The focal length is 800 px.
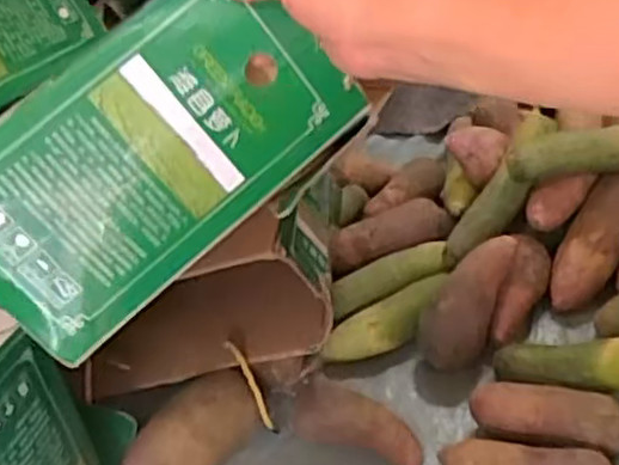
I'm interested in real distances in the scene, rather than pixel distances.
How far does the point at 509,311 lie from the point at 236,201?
0.476 metres

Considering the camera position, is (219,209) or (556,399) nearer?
(219,209)

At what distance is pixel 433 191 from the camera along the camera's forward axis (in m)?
1.058

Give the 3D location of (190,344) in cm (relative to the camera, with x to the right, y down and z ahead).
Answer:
(-13.2, 12.5, 89.5)

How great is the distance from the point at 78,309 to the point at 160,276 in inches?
2.10

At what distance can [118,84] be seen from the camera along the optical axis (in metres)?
0.473

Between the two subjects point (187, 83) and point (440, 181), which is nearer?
point (187, 83)

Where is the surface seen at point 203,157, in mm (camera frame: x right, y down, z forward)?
(-64, -46, 492)

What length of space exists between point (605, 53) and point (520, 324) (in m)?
0.563

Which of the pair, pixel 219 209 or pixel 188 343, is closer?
pixel 219 209

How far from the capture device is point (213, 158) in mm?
494

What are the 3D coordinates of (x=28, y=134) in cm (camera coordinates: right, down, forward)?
(-16.4, -5.7, 47.6)

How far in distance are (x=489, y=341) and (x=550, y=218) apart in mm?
159

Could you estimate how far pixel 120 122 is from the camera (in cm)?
47.7

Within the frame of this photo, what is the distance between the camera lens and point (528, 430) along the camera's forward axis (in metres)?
0.758

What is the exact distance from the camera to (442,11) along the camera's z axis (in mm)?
408

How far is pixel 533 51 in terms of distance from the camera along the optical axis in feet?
1.271

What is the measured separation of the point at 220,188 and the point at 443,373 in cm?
45.1

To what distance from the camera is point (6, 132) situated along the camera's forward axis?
1.586 feet

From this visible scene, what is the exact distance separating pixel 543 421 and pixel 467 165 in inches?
14.17

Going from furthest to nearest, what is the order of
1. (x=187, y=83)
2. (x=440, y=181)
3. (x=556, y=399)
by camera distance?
(x=440, y=181) → (x=556, y=399) → (x=187, y=83)

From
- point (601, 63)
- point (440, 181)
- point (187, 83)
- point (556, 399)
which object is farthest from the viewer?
point (440, 181)

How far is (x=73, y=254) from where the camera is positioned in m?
0.494
